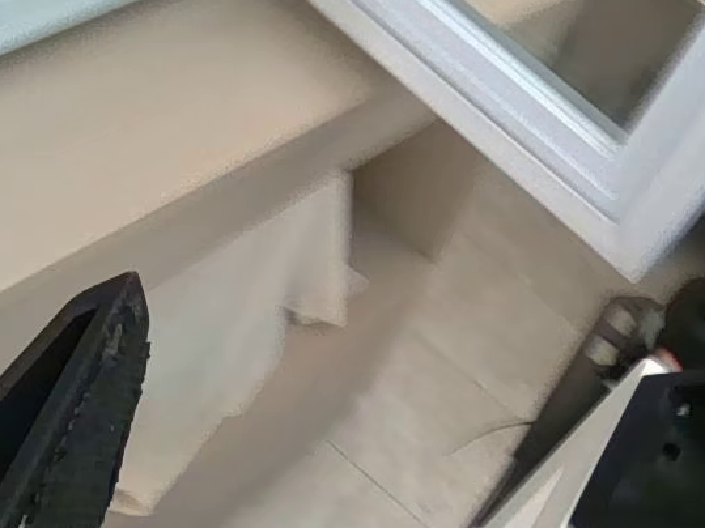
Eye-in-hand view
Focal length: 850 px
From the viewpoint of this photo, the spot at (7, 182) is 49 cm away.
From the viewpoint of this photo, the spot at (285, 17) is 69 cm away.
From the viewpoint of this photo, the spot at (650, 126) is 50 cm away.
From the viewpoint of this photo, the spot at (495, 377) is 173 cm away.
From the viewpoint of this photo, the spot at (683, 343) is 63 cm away.
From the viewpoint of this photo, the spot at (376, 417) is 156 cm away.
